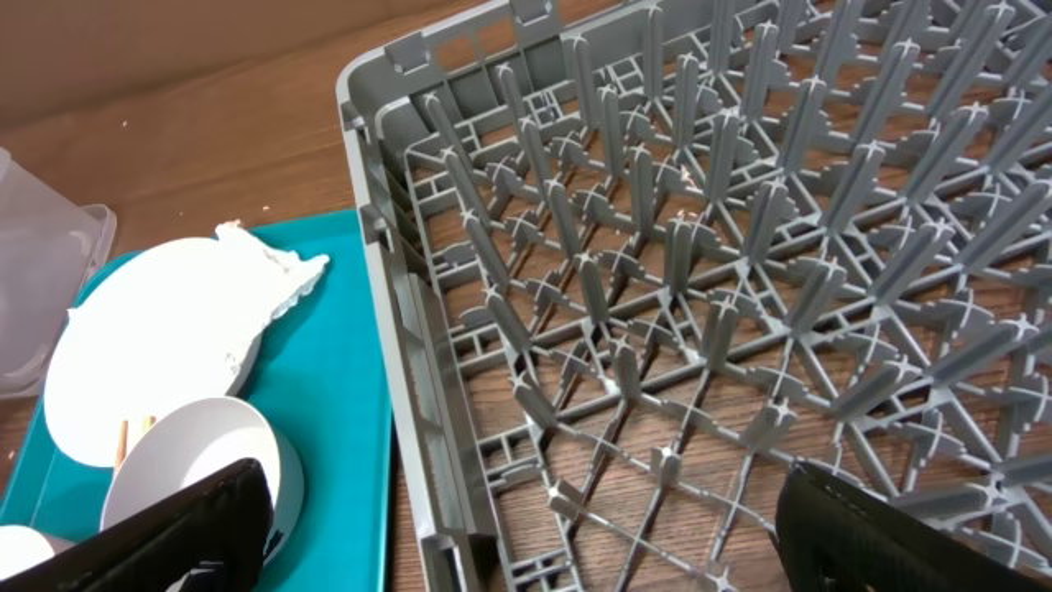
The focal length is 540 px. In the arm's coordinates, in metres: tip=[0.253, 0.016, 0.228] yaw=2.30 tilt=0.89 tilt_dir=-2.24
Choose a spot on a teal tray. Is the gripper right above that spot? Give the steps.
Teal tray: at (329, 362)
Spot straight below the gripper: (605, 529)
Gap right in the picture ≈ -0.195 m
Gap up in the picture ≈ 0.111 m
Picture right, in the arm's axes = (cos(yaw), sin(yaw)) = (cos(2.30), sin(2.30)) = (-0.666, 0.746)
Picture up, in the arm's axes = (-sin(yaw), cos(yaw)) = (-0.746, -0.666)
Move = gap right × picture right + gap up × picture up = -0.195 × (-0.666, 0.746) + 0.111 × (-0.746, -0.666) = (0.047, -0.219) m
Target = tip + move = (0.253, 0.016) + (0.047, -0.219) = (0.300, -0.203) m
Length of the move = √(0.047² + (-0.219)²) = 0.224 m
Lined up (within 0.02 m)? 0.224 ≥ 0.02, so no
